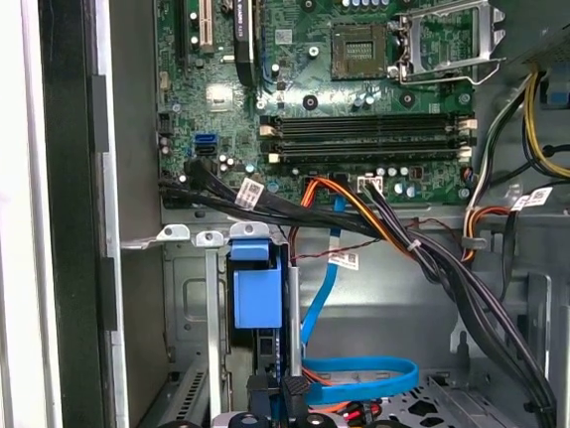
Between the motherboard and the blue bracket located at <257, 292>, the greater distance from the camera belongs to the motherboard.
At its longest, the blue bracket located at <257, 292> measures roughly 4 cm.
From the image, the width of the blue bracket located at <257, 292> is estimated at 2 cm.
